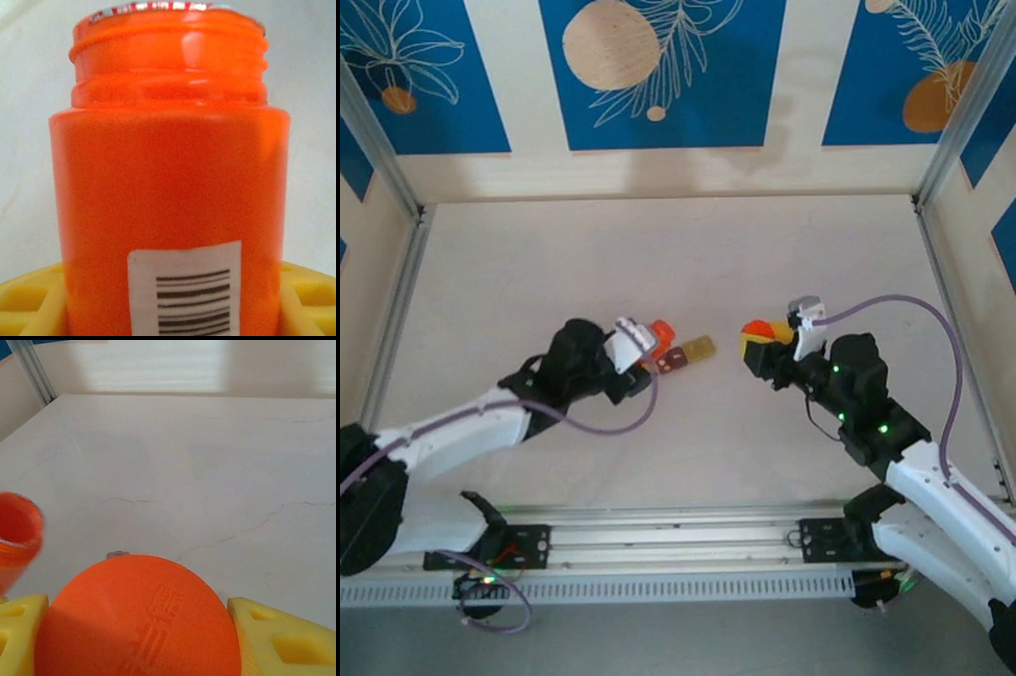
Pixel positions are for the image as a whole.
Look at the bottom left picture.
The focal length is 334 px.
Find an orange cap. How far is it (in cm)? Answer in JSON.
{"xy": [137, 631], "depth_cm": 7.9}
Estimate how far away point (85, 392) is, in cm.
84.7
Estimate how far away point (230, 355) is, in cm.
57.0
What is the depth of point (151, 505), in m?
0.452
